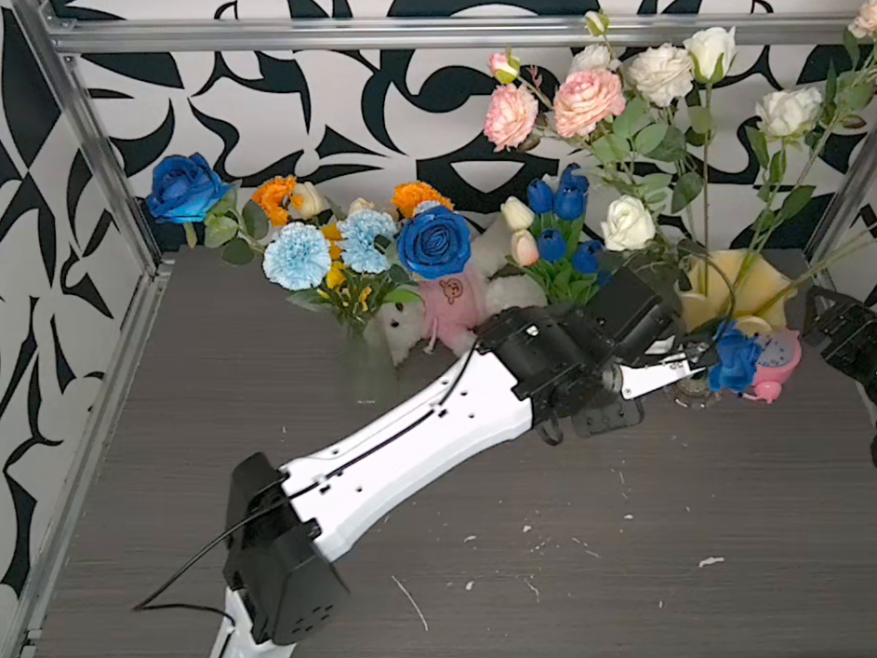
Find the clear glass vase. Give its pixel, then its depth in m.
(365, 384), 1.004 m
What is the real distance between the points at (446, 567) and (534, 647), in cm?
14.1
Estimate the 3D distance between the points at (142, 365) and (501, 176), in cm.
63.9
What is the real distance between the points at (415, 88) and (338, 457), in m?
0.70
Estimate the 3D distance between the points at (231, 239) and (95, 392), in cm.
55.9
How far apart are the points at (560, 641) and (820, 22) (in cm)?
87.2
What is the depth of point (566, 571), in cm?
88.8
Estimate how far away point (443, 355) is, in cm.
108.1
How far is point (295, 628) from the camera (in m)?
0.50
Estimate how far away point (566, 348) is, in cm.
52.6
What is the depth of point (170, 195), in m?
0.63
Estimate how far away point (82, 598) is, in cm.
86.9
